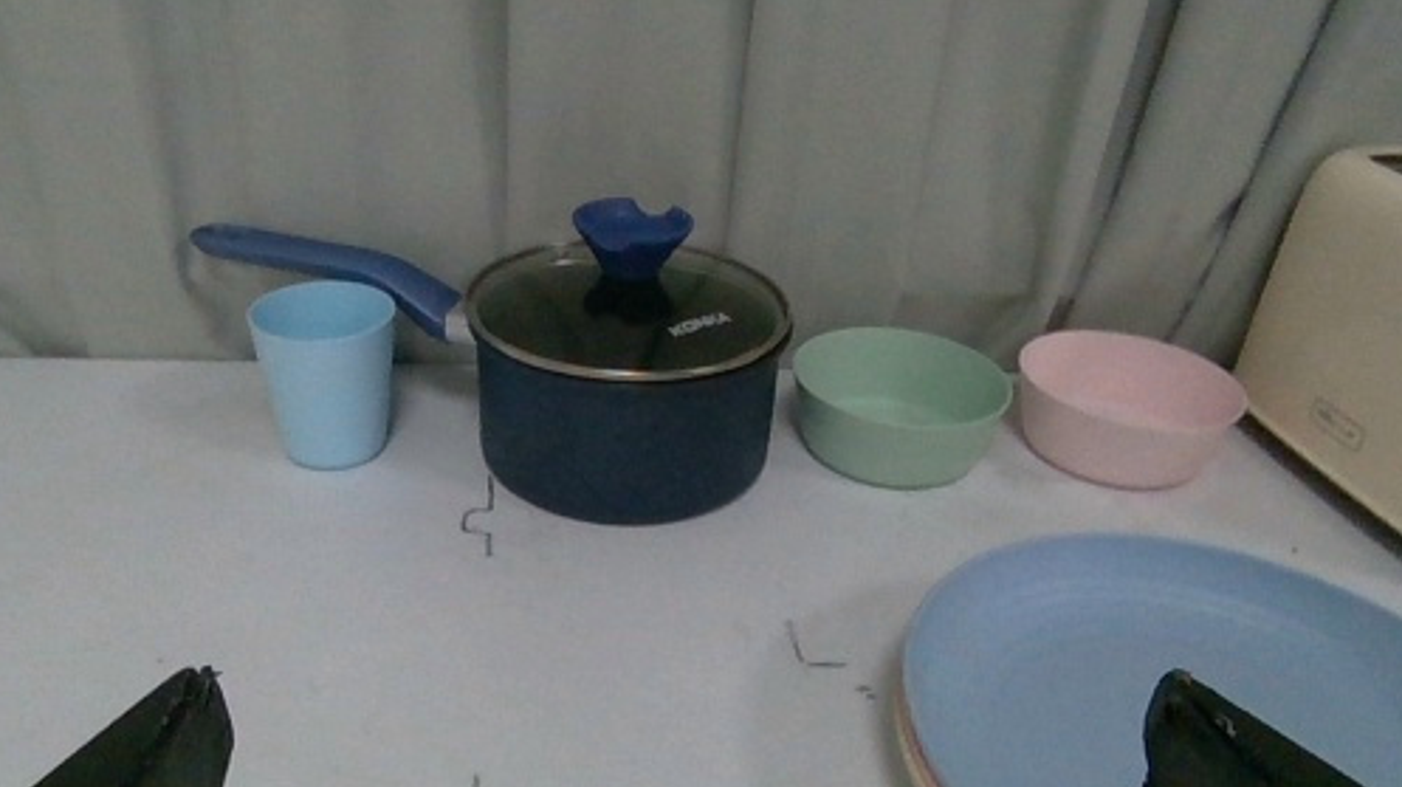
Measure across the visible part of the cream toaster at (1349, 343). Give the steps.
Physical size ≈ 18.3 cm
Edge pixels: (1349, 150), (1349, 495)
Size in the image = 495 − 150 = 345 px
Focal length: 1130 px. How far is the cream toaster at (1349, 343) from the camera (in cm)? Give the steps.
Depth = focal length × physical size ÷ size in the image = 1130 × 18.3 ÷ 345 = 59.9 cm
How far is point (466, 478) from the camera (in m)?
0.611
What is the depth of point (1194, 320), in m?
0.687
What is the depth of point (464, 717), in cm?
45.6
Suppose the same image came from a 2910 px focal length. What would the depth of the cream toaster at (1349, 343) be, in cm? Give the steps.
Depth = focal length × physical size ÷ size in the image = 2910 × 18.3 ÷ 345 = 154.4 cm
